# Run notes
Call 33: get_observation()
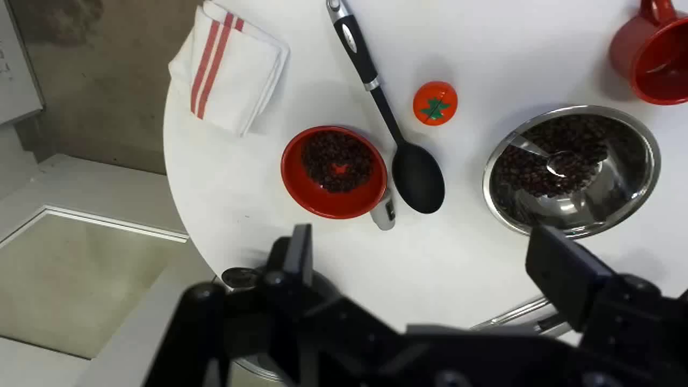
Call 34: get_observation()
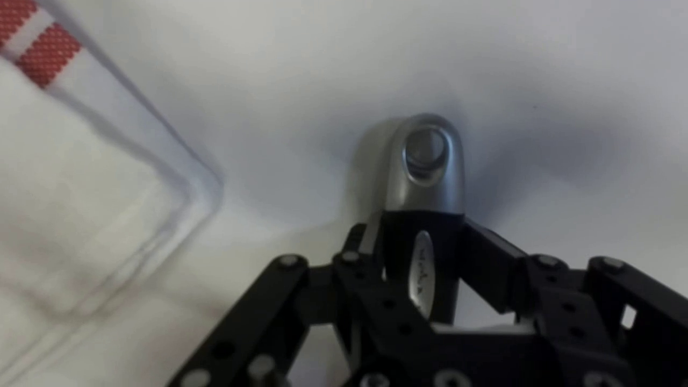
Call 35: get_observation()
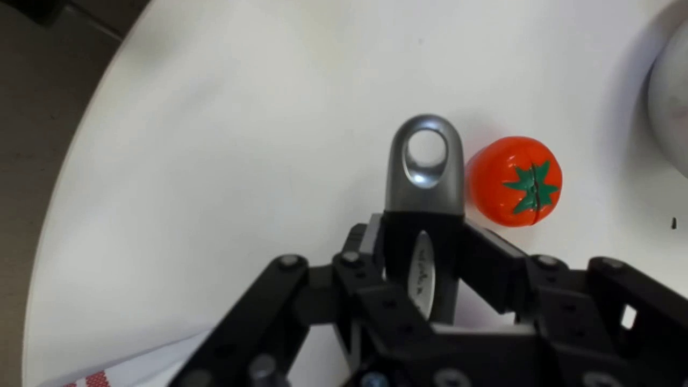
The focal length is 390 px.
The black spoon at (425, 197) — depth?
From where the picture was taken, the black spoon at (425, 197) is about 15 cm away.
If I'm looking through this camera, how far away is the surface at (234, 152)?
The estimated depth of the surface at (234, 152) from the camera is 25 cm.
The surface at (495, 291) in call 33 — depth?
Measured from the camera, the surface at (495, 291) in call 33 is 73 cm away.
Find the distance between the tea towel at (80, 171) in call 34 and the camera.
Relative to the camera, the tea towel at (80, 171) in call 34 sits at a depth of 13 cm.
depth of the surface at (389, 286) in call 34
The camera's distance to the surface at (389, 286) in call 34 comes out to 10 cm.
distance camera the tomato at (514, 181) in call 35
As far as I can tell, the tomato at (514, 181) in call 35 is 24 cm from the camera.
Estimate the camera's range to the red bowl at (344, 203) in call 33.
The z-distance from the camera to the red bowl at (344, 203) in call 33 is 65 cm.
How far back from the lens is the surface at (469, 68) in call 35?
The camera's distance to the surface at (469, 68) in call 35 comes out to 27 cm.
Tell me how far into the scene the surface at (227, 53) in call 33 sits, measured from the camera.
The surface at (227, 53) in call 33 sits 54 cm from the camera.
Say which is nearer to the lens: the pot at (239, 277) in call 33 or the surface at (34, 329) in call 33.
Between the pot at (239, 277) in call 33 and the surface at (34, 329) in call 33, the one closer to the camera is the pot at (239, 277) in call 33.
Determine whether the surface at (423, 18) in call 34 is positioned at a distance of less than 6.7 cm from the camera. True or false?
False
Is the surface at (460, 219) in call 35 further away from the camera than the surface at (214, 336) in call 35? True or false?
True
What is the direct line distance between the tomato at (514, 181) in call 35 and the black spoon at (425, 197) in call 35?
The vector from the tomato at (514, 181) in call 35 to the black spoon at (425, 197) in call 35 has a length of 11 cm.
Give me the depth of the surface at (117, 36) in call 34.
As far as I can tell, the surface at (117, 36) in call 34 is 15 cm from the camera.
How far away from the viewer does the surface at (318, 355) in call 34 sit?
The camera is separated from the surface at (318, 355) in call 34 by 20 cm.
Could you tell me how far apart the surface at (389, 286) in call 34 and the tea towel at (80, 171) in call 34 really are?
Measured point to point, the surface at (389, 286) in call 34 and the tea towel at (80, 171) in call 34 are 11 cm apart.
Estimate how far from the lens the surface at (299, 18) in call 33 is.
The scene depth at the surface at (299, 18) in call 33 is 53 cm.
